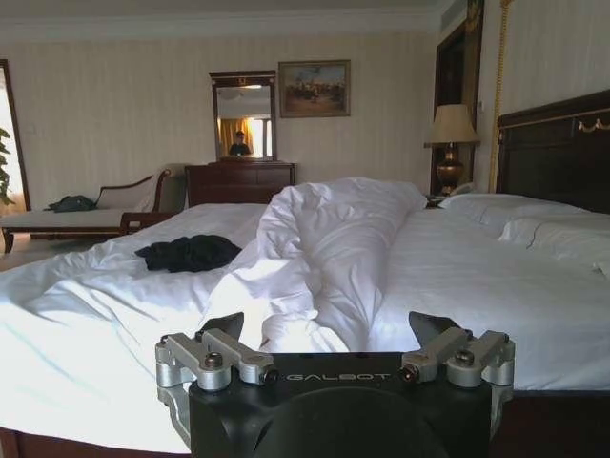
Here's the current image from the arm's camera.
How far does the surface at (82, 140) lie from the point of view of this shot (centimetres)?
That's 433.7 cm.
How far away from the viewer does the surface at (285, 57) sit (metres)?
It's about 4.087 m away.
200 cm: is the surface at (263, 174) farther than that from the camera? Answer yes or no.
yes
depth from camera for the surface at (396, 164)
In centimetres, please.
Maybe 425.7 cm.
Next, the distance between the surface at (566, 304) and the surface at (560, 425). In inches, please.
That's roughly 11.0 in.
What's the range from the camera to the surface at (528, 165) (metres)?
The camera is 2.235 m from the surface at (528, 165).
